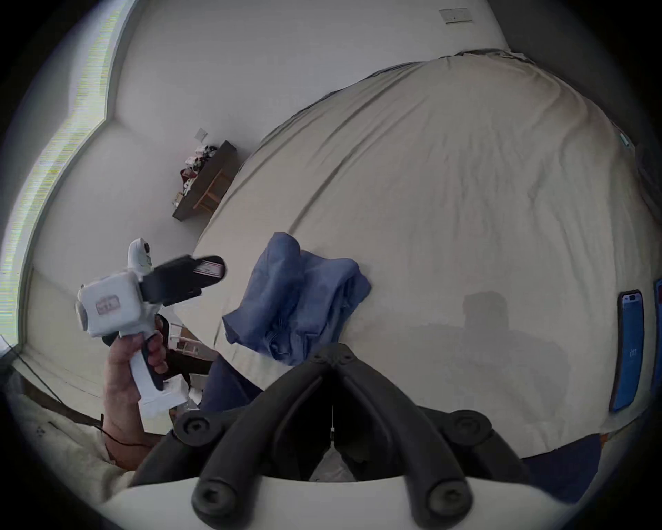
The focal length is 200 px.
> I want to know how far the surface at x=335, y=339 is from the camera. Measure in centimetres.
Approximately 25.2 cm.
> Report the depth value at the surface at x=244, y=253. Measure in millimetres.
Approximately 537 mm.
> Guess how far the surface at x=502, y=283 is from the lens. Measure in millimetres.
Approximately 166 mm.
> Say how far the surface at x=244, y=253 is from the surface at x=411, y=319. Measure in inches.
Approximately 19.0 in.
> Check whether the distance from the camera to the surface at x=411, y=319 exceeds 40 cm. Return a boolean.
False
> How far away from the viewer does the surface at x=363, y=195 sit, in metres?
Approximately 0.358 m.
